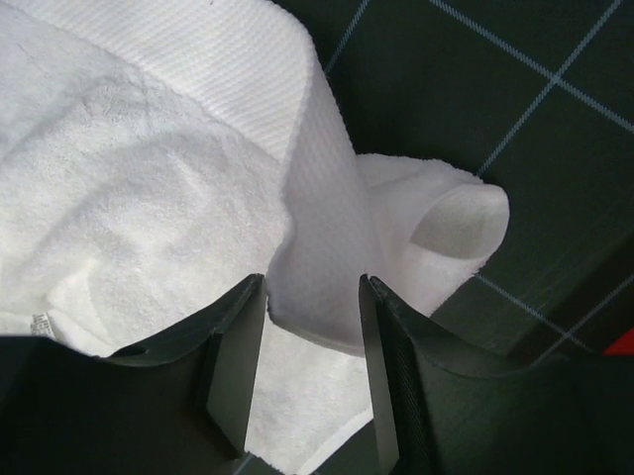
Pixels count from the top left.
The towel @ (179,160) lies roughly 5 in from the fingertips.
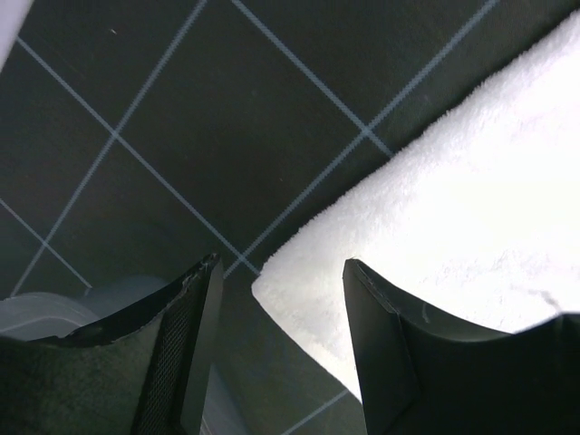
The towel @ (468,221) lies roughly 4 in from the fingertips.
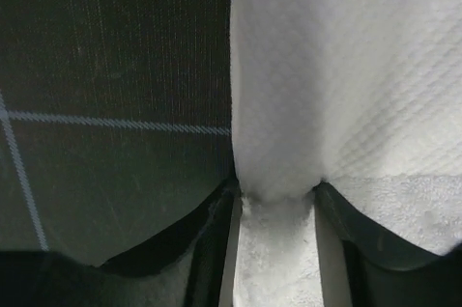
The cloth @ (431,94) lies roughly 3 in from the fingertips.
